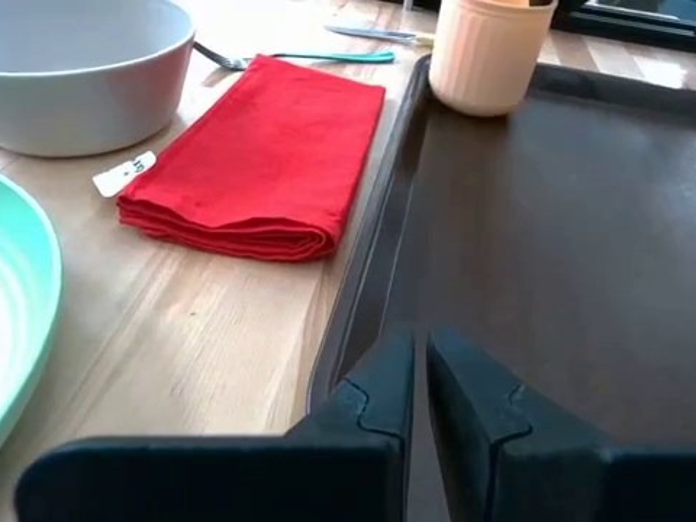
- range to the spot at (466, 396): 73 millimeters
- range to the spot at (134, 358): 206 millimeters
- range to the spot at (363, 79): 435 millimeters
